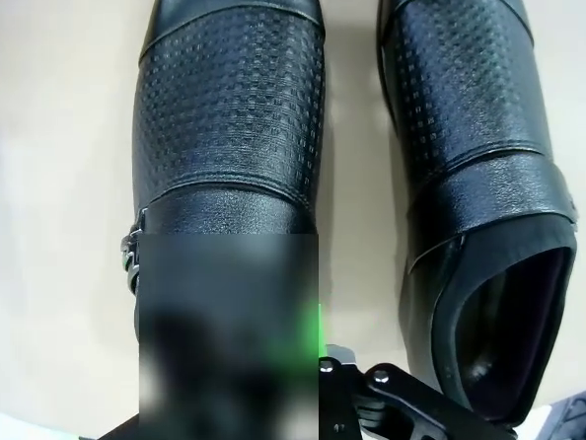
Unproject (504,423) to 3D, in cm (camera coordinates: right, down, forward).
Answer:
(10.7, 10.2, 13.7)

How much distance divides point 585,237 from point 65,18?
373mm

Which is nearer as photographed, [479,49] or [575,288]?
[479,49]

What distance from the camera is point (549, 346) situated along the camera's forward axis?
0.440 feet

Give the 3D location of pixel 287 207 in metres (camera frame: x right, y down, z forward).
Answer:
(-0.002, -0.004, 0.115)

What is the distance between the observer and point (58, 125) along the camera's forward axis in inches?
7.03

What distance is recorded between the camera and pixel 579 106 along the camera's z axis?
0.555ft

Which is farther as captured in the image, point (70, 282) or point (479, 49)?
point (70, 282)

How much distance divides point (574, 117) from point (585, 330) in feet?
0.625

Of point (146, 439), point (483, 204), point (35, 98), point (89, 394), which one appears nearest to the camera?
point (146, 439)

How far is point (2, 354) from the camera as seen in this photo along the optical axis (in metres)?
0.247

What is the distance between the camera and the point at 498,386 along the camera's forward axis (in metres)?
0.155

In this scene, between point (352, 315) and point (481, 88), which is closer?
point (481, 88)

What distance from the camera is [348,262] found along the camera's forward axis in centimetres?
20.7

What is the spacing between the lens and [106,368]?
24.2 centimetres

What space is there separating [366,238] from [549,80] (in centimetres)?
15.2

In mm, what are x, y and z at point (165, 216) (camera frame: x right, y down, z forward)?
(-42, -1, 113)

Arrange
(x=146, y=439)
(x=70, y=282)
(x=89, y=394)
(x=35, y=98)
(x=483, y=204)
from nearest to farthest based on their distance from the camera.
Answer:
(x=146, y=439)
(x=483, y=204)
(x=35, y=98)
(x=70, y=282)
(x=89, y=394)

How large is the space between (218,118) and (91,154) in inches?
4.45

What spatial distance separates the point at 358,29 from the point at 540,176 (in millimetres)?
113

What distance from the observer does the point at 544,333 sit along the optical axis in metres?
0.138

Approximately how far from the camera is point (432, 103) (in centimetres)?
12.9

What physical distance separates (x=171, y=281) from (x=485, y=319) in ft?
0.549
